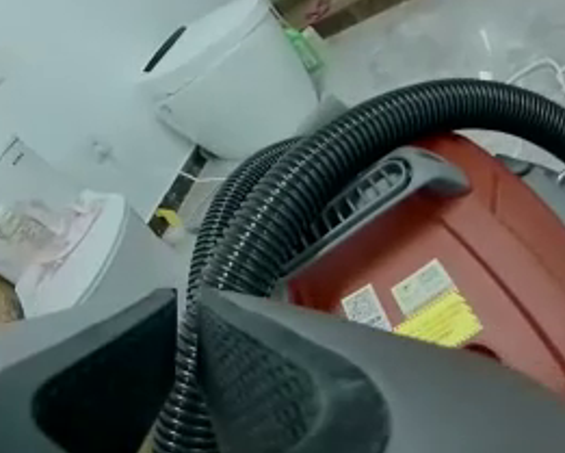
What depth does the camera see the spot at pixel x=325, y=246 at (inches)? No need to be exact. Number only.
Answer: 8
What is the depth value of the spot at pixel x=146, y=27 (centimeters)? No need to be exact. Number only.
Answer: 119
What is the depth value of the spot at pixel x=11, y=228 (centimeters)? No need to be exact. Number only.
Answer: 55
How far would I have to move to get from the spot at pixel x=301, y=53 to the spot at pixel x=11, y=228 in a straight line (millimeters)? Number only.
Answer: 1152
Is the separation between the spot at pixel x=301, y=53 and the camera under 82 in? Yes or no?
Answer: Yes.
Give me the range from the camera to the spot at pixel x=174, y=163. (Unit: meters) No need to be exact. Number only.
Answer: 1.35
